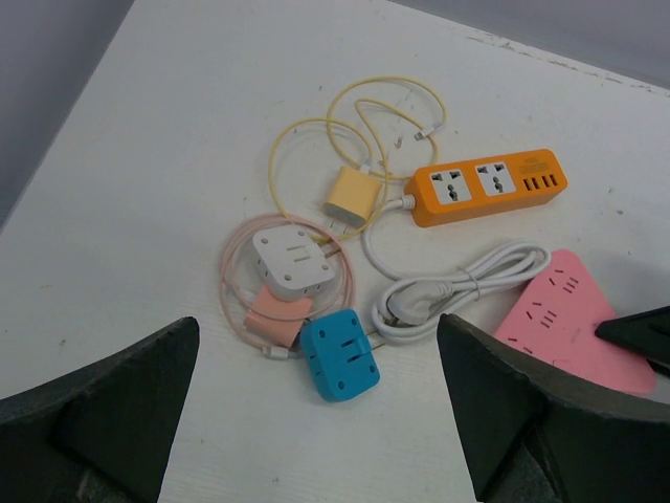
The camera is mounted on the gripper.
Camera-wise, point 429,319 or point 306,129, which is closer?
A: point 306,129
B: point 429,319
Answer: B
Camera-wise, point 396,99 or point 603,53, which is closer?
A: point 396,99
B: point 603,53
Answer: A
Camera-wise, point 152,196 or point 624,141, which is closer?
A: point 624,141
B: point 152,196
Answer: B
